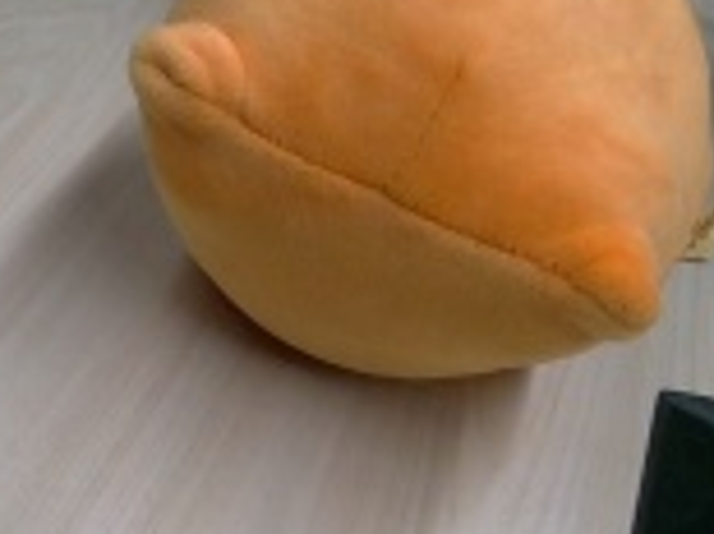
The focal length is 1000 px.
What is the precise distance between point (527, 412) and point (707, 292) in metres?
0.101

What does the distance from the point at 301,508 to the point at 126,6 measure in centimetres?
21.1

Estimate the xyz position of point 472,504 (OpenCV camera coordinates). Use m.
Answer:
(0.026, 0.055, 0.239)

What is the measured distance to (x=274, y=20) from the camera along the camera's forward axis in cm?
19.9

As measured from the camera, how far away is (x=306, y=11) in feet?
0.653

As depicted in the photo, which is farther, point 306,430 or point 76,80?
point 76,80

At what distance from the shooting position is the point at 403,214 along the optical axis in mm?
197

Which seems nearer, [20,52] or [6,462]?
[6,462]

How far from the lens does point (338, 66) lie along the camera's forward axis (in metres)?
0.196

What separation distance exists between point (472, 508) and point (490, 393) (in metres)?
0.041

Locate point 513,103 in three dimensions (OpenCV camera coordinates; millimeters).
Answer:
(27, -29, 198)

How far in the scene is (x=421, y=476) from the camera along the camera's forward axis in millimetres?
239

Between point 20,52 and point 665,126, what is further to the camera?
point 20,52

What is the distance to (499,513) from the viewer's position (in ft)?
0.788

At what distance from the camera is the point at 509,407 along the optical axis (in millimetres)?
269

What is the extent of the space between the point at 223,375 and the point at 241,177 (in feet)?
0.198

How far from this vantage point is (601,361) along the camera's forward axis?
298mm

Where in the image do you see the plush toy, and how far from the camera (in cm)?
[435, 98], 19.5 cm
